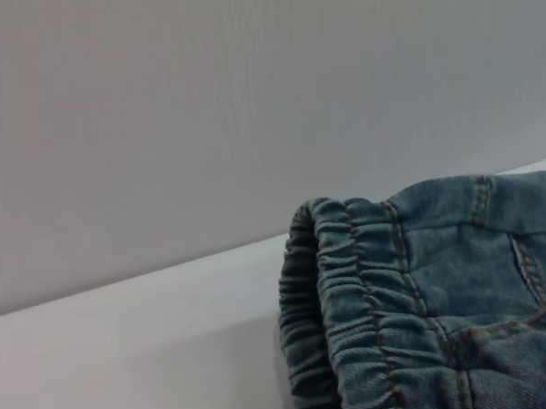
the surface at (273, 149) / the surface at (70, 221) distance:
120 mm
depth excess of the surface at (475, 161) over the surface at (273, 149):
53 mm
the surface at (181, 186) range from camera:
315 mm
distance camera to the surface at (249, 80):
291 mm
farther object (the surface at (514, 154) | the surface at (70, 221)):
the surface at (514, 154)
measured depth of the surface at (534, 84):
348 mm
